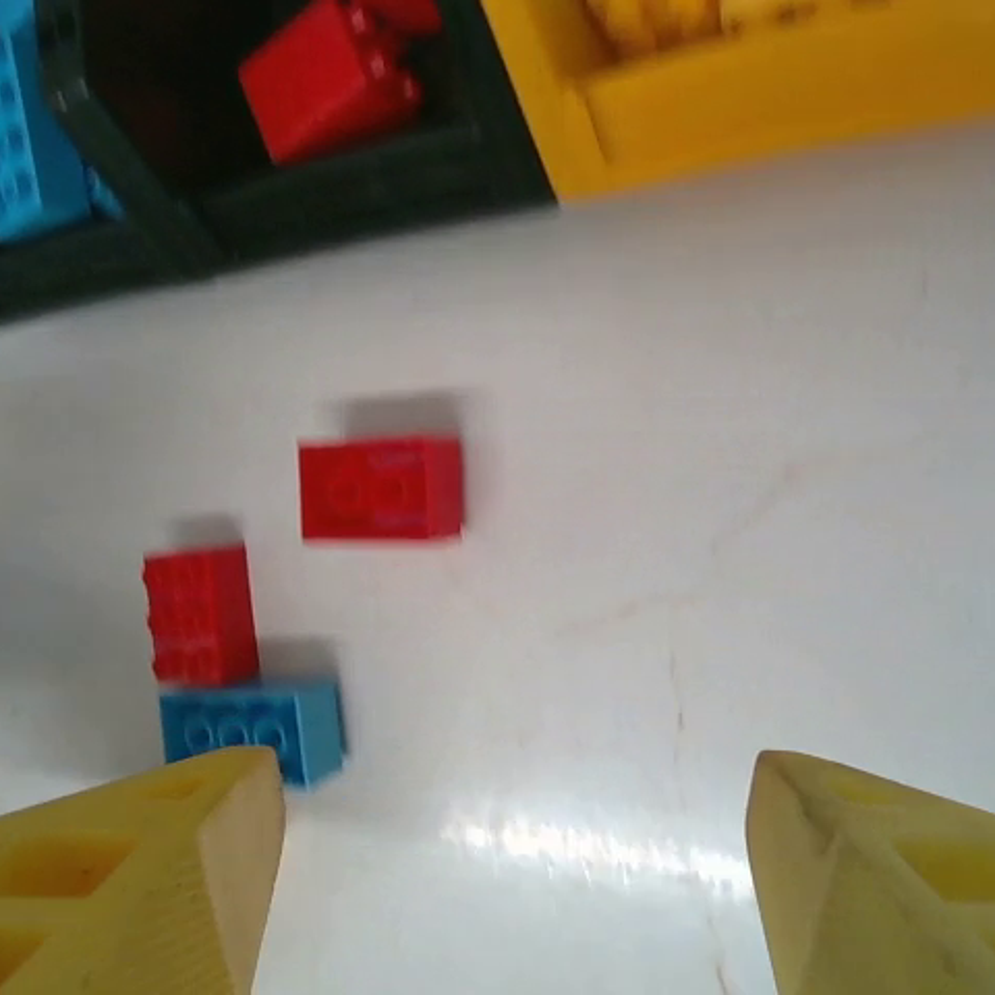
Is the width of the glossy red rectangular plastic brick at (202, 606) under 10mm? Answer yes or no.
No
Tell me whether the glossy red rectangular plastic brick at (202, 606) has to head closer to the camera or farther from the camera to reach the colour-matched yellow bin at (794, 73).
closer
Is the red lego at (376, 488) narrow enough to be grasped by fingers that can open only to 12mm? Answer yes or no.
No
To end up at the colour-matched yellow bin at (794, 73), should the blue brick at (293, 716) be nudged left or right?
right
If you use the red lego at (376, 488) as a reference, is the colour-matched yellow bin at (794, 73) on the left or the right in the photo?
right
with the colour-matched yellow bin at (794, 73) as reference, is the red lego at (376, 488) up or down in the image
down
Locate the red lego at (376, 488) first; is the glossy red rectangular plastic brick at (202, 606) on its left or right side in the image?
left
